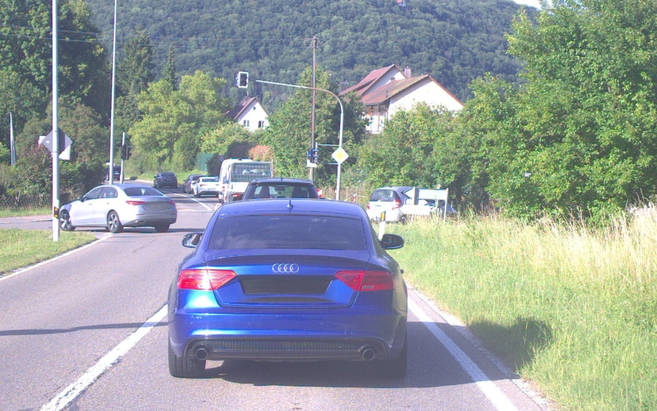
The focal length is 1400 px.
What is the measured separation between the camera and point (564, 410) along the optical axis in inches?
373

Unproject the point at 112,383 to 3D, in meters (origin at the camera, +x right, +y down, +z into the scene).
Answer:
(-1.60, 1.31, 10.41)

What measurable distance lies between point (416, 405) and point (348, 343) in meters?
0.63

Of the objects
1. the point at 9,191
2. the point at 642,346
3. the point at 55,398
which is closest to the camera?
the point at 55,398

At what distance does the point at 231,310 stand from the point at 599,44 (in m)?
21.9

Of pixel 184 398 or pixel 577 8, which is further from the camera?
pixel 577 8

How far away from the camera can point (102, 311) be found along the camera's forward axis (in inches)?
641

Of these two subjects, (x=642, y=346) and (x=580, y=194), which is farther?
(x=580, y=194)

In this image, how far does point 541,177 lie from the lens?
30930 mm

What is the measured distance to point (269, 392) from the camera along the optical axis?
33.1ft

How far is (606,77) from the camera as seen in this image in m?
30.0

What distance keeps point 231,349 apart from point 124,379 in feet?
4.80

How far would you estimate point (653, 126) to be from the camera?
95.0 ft

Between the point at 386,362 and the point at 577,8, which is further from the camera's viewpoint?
the point at 577,8

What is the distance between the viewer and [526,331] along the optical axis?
13.5 metres

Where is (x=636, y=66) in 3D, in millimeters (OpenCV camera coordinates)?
(6366, -2843, 28857)

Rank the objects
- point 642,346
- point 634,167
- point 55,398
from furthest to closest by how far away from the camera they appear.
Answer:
point 634,167 → point 642,346 → point 55,398

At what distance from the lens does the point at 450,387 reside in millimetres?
10588

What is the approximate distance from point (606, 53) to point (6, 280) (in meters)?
14.6

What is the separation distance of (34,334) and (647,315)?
626 cm

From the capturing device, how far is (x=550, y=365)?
36.0 ft

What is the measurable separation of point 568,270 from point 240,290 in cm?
1227

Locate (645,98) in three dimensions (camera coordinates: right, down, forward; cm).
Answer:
(673, -225, 2964)
